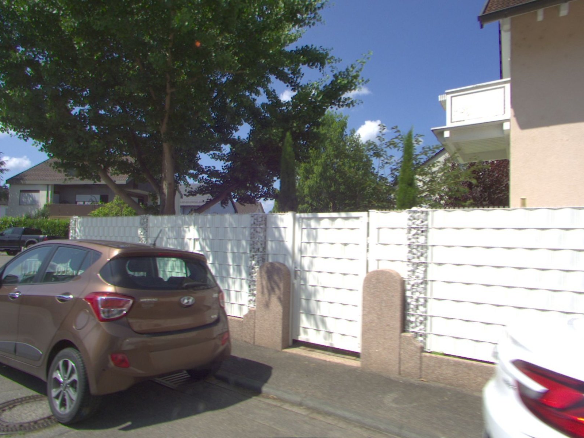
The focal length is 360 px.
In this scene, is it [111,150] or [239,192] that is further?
[239,192]

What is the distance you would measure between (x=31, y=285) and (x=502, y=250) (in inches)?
194

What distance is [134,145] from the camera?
10.7 metres

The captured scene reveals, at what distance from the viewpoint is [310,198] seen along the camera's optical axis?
34134mm

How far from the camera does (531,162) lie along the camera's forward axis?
5.93m

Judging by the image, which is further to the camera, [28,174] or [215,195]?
[28,174]

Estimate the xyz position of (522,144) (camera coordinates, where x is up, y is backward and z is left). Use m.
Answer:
(1.20, -6.02, -3.87)

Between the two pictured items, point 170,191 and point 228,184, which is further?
point 228,184

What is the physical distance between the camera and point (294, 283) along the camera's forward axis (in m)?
5.34

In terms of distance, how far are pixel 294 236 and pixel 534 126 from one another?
14.4ft

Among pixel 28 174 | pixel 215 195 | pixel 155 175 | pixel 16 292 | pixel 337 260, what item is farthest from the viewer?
pixel 28 174

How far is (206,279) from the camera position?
4.06 meters

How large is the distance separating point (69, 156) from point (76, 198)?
1394 inches

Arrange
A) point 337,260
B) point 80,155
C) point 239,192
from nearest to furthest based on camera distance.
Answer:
point 337,260 < point 80,155 < point 239,192

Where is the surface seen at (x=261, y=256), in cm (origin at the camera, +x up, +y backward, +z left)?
(-55, -558, 47)

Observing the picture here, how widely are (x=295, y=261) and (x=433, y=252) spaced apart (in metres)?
1.98

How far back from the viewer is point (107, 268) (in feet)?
10.4

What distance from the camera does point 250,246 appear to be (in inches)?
226

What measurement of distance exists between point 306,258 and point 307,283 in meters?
0.35

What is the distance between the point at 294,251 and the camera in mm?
5392

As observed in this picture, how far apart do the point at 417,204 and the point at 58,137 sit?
25.6 feet

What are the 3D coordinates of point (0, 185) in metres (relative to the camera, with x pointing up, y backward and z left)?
(3.51, -39.69, 32.06)

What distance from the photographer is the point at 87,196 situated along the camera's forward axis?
37.9 m
